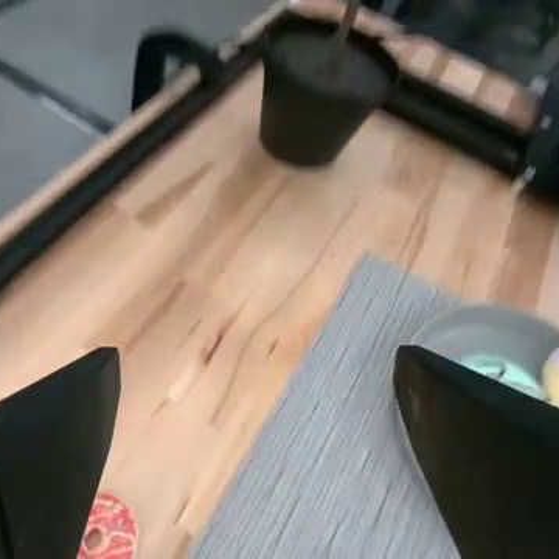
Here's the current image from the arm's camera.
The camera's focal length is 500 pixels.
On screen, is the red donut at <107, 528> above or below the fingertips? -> below
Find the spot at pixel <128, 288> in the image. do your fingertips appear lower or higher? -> lower
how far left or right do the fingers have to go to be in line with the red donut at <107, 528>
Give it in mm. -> left 73 millimeters
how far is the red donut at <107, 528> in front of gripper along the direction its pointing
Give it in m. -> 0.124 meters
